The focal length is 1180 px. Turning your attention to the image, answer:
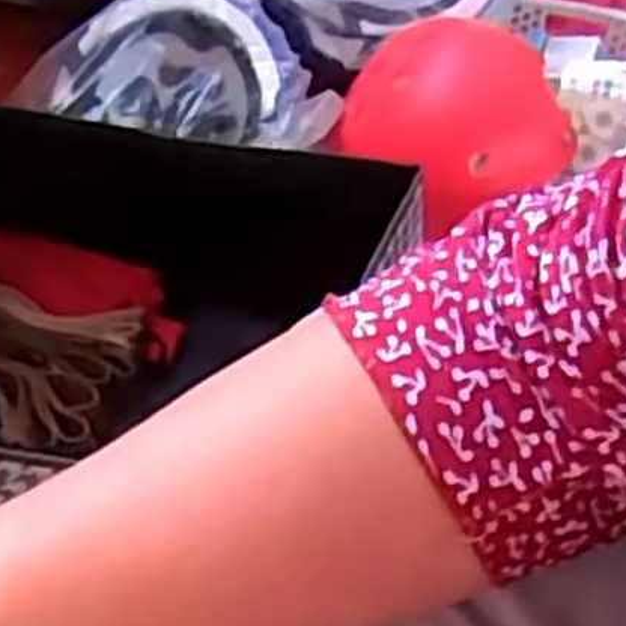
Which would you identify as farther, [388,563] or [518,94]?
[518,94]

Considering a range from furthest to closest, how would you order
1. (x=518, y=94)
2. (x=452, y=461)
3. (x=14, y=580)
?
(x=518, y=94)
(x=452, y=461)
(x=14, y=580)

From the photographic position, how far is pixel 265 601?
1.126 ft

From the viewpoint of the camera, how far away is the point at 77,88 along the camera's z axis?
1.04 m

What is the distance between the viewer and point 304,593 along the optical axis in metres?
0.35

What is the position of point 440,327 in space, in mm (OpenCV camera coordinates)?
(39, 4, 362)

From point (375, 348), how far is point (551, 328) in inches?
2.06

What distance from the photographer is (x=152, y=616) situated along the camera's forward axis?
1.092 feet

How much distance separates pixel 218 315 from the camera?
103.7 cm

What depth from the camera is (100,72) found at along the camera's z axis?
3.434 ft

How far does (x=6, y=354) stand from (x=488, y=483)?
0.70 metres

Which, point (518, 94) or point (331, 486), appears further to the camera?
point (518, 94)

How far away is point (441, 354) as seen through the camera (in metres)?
0.36

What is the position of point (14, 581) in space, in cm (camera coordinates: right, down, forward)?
(-7.9, 7.0, 31.9)

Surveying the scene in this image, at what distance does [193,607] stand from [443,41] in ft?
2.54

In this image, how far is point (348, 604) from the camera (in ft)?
1.17

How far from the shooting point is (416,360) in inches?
14.03

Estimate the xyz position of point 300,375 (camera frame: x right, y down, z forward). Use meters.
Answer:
(-0.004, 0.019, 0.363)

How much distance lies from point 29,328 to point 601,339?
72.6 centimetres

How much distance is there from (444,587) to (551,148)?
698mm

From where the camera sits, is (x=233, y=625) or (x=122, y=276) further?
(x=122, y=276)

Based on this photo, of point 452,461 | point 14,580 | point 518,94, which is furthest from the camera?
point 518,94

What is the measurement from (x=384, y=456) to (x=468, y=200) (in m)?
0.67
